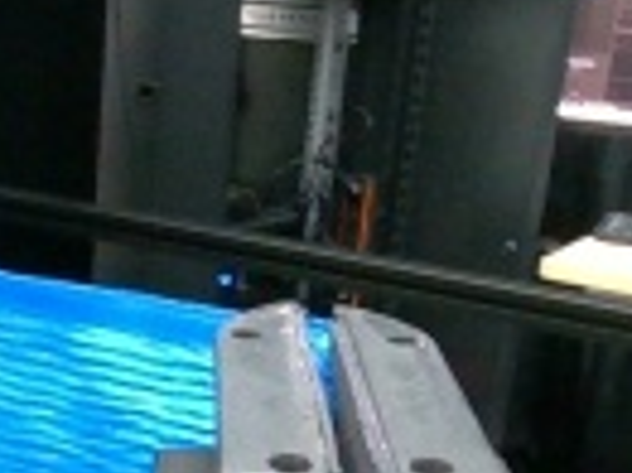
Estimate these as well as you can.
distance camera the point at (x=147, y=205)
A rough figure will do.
About 1.7 m.

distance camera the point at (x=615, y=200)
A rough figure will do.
About 2.0 m.

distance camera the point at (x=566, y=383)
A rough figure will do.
About 2.0 m.

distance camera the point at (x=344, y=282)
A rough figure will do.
About 1.2 m.

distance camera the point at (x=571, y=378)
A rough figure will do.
About 2.0 m.

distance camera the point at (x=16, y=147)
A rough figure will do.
About 1.6 m.

